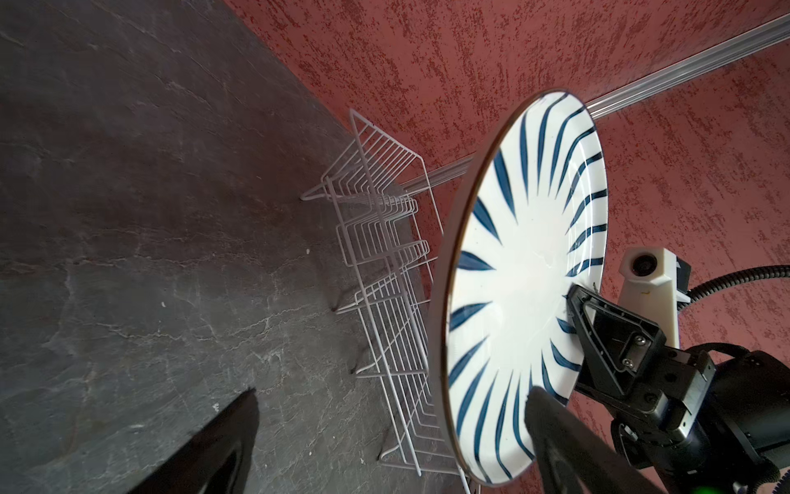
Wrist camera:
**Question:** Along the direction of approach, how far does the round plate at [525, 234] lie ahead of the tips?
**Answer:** 7.6 centimetres.

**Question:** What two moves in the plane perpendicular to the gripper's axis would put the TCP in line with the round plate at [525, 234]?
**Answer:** 7.5 centimetres to the right / 2.5 centimetres up.

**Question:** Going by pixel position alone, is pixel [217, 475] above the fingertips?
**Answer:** No.

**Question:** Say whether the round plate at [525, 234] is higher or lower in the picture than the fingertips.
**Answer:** Higher.

